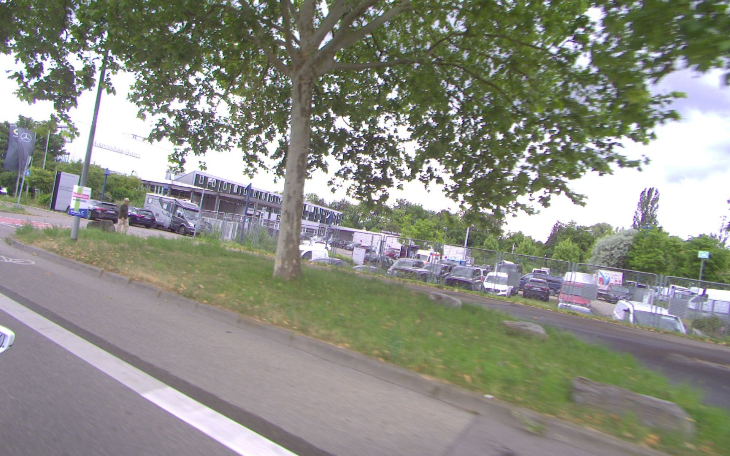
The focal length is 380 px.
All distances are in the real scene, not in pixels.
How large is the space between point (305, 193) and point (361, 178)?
189 inches

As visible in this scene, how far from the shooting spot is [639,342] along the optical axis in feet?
27.6

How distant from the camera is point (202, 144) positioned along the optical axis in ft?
41.8

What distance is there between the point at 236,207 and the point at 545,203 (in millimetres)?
42466

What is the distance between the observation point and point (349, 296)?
7.75 m

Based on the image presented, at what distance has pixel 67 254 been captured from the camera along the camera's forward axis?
8611mm

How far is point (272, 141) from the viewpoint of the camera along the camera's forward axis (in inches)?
502

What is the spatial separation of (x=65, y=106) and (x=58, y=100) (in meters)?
0.24

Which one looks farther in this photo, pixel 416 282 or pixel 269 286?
pixel 416 282

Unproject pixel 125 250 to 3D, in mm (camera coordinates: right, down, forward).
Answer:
(-6464, 307, 10040)

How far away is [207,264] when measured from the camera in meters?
9.69

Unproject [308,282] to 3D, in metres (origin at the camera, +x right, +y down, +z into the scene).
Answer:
(-1.23, 0.91, 7.93)

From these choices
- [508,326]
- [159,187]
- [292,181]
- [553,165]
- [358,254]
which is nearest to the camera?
[508,326]

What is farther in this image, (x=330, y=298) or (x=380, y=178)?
(x=380, y=178)

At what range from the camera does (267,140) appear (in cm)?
1262

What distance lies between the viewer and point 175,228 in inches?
1216

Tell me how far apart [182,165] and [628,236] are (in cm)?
5658

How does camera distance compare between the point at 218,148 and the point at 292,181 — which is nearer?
the point at 292,181

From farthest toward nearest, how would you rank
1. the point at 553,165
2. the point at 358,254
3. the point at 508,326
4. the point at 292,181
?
1. the point at 358,254
2. the point at 292,181
3. the point at 553,165
4. the point at 508,326

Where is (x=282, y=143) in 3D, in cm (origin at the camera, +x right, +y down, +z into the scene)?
(-302, -327, 1344)

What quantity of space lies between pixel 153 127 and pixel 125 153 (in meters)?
58.3

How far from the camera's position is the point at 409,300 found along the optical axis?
8.51 meters

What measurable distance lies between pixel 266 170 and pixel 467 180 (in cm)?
678
